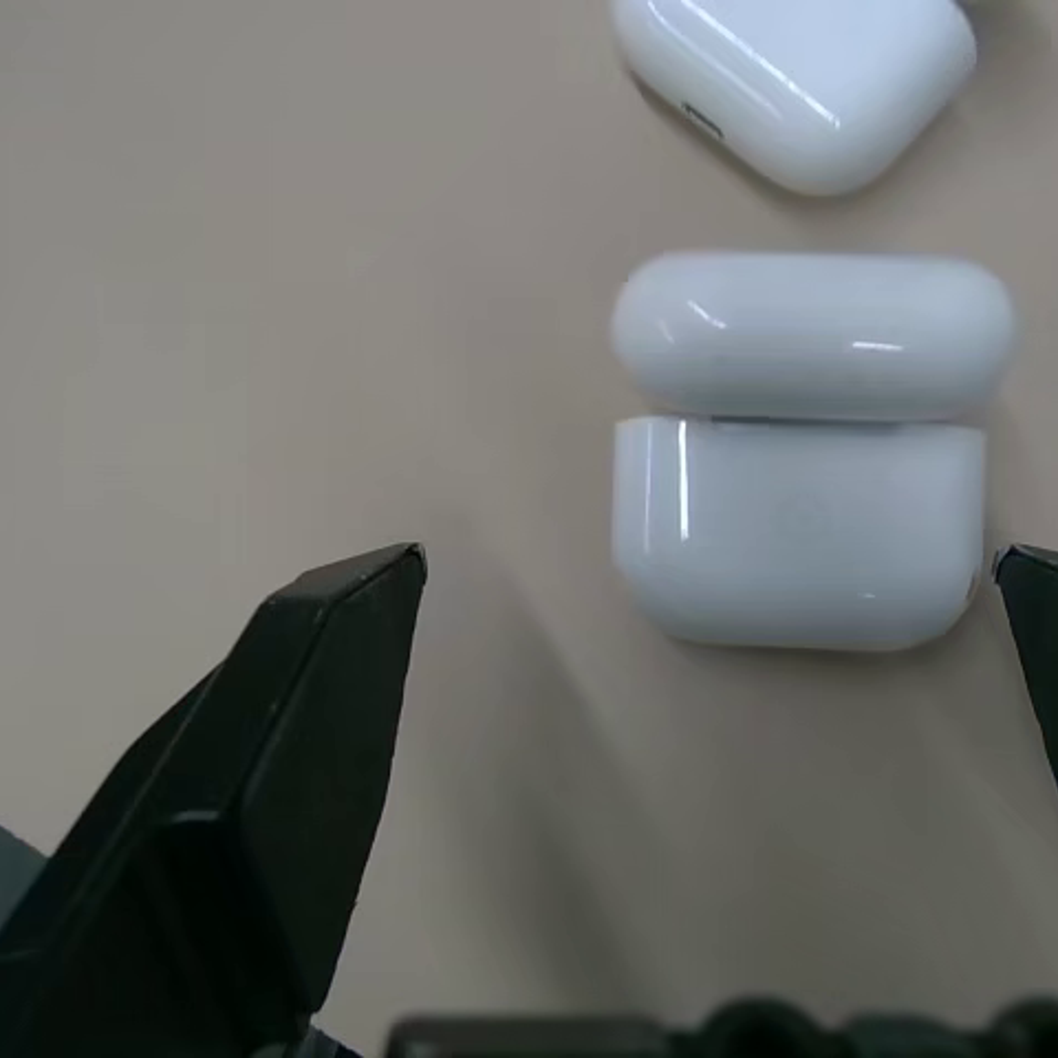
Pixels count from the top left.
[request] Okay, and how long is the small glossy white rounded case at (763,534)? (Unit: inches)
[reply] around 1.7 in
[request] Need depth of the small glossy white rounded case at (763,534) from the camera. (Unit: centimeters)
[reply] around 10.1 cm
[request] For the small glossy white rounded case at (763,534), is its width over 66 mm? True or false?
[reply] false
